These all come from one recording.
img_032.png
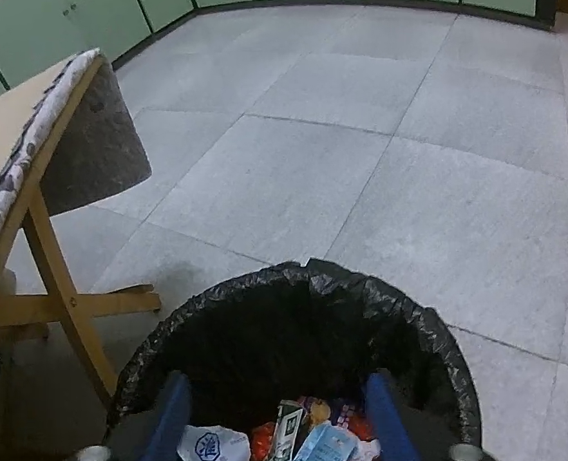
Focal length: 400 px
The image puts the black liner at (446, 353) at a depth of 31.8 centimeters.
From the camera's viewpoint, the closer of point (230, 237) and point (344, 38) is point (230, 237).
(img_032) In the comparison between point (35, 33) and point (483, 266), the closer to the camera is point (483, 266).
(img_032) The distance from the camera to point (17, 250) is 107.6 centimeters.
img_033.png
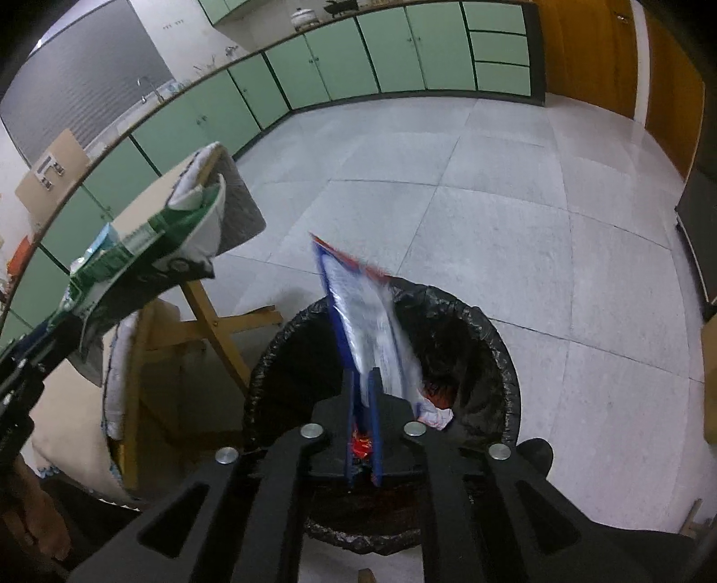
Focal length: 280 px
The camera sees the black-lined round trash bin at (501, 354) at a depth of 28.2 centimeters.
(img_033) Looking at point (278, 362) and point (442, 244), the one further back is point (442, 244).
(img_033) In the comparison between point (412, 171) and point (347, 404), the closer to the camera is point (347, 404).
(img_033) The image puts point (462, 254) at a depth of 73.8 centimeters.
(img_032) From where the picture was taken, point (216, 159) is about 111.5 centimeters away.
